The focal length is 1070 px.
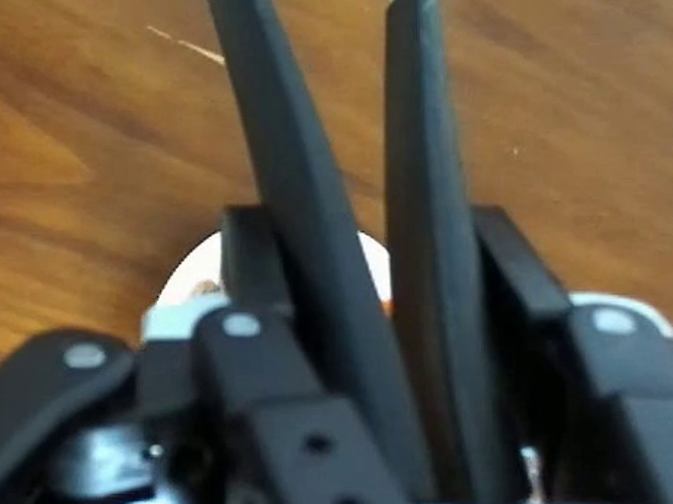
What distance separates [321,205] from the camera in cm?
14.7

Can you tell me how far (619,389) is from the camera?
0.380 ft

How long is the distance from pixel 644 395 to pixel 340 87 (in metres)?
0.41

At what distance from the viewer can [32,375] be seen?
11.3 cm

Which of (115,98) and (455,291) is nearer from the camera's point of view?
(455,291)

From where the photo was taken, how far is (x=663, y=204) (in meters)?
0.60

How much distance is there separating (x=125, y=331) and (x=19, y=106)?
107 millimetres

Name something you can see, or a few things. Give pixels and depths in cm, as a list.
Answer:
- clamp tong [285,111]: 15.7 cm

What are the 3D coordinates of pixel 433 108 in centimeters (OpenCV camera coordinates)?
(1.4, -2.2, 16.4)

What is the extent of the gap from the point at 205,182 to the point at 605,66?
23.9 cm

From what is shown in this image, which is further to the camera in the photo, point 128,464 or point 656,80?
point 656,80

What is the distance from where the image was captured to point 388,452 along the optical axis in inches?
4.81

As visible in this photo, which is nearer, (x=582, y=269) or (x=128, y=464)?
(x=128, y=464)

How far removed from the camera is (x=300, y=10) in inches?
19.85

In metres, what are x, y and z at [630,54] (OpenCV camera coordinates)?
(0.156, -0.108, 0.598)

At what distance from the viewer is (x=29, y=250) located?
43.8 centimetres

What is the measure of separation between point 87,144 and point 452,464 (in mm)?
352

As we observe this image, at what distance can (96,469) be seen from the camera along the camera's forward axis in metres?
0.12
